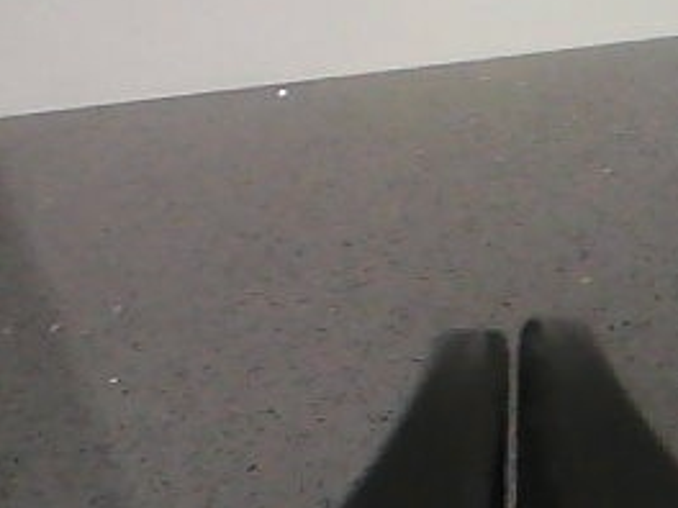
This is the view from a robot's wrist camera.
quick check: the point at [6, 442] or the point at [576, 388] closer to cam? point at [576, 388]
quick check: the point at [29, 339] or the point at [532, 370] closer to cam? point at [532, 370]
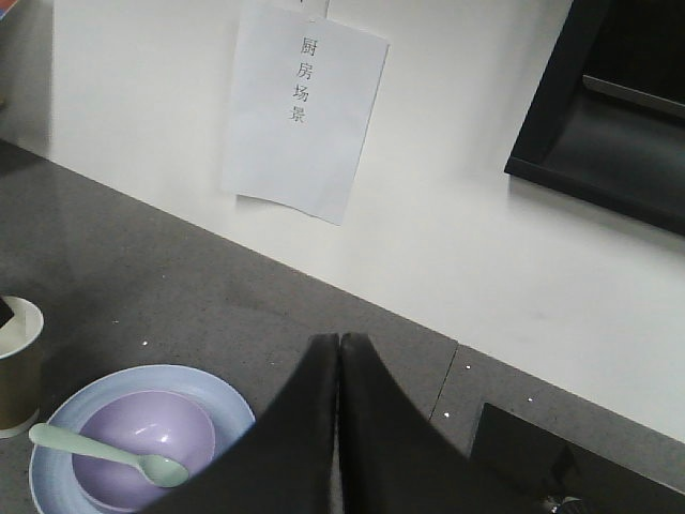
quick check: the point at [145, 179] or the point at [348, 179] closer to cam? point at [348, 179]
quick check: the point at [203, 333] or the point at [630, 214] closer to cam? point at [630, 214]
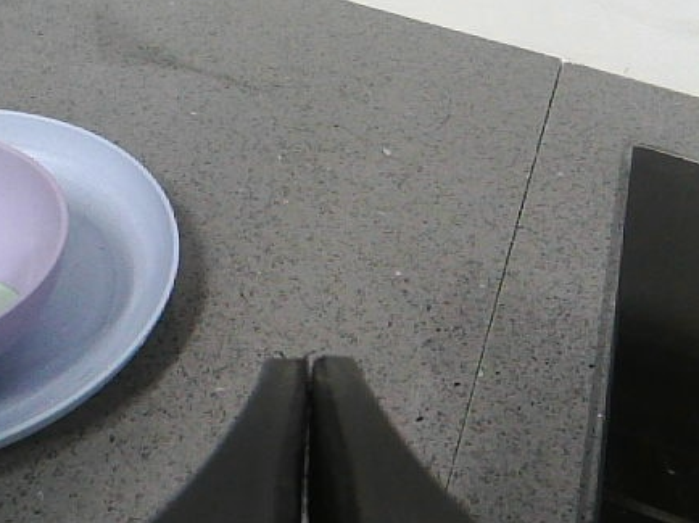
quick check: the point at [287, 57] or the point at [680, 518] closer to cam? point at [680, 518]
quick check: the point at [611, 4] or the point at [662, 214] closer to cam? point at [662, 214]
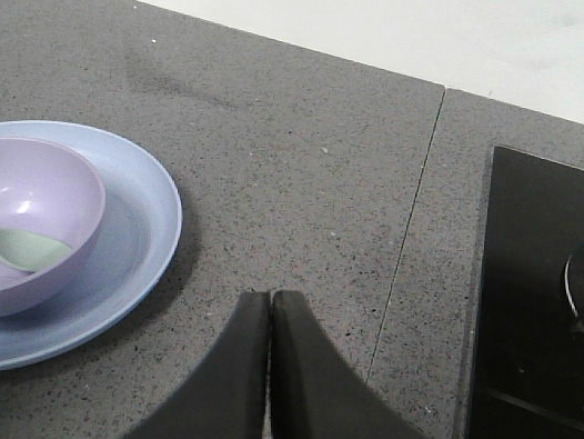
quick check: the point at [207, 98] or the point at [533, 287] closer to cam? point at [533, 287]
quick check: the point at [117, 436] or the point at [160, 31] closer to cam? point at [117, 436]
